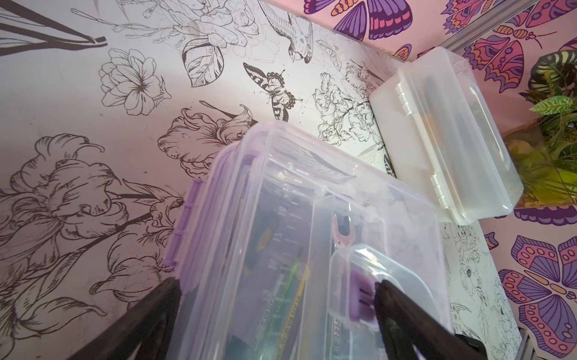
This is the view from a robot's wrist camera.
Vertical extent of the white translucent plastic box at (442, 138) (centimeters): 13.0
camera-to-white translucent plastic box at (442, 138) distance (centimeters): 31.9
